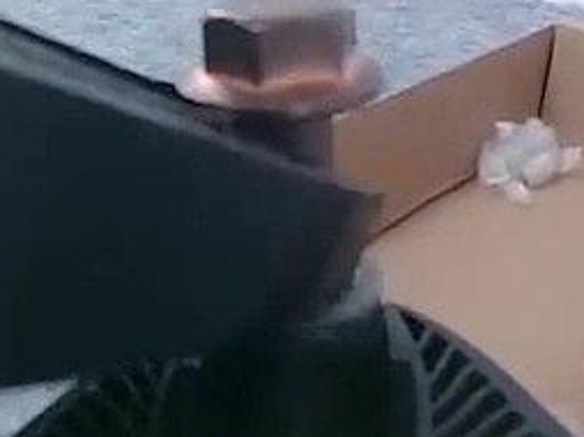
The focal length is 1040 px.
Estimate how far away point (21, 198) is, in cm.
7.8
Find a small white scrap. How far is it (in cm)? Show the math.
Location: (525, 155)
Edges: (487, 138), (554, 178)
Apparent size = √((554 - 487)² + (178 - 138)²) = 78 px
Actual size ≈ 2.4 cm
Distance = focal length × actual size / apparent size = 1040 × 2.4 / 78 = 32.0 cm
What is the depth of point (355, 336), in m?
0.117
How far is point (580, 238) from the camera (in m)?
0.294
